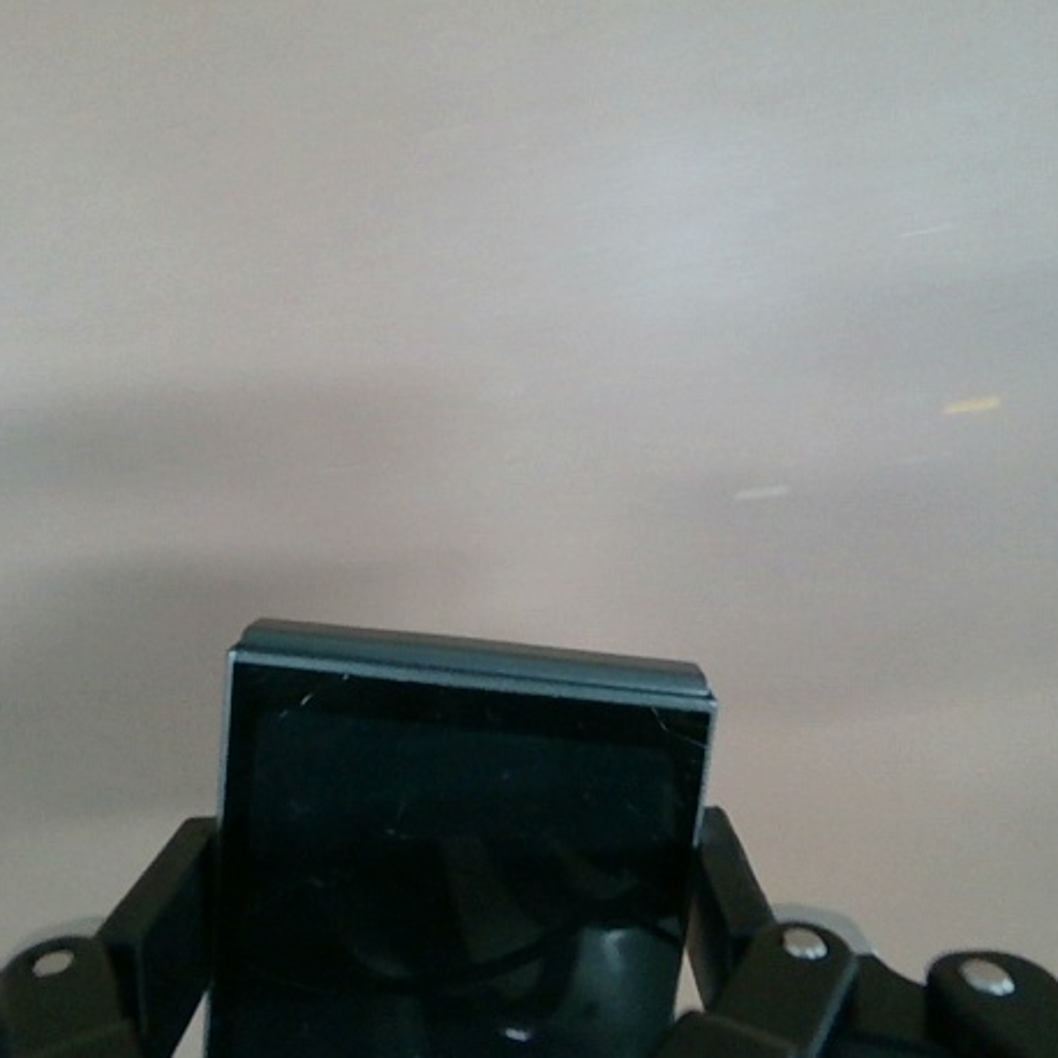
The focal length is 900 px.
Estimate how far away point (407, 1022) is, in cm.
13.7
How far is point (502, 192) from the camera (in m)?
0.281
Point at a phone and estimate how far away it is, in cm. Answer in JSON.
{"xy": [458, 821], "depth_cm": 13.3}
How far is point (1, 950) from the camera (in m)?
0.314
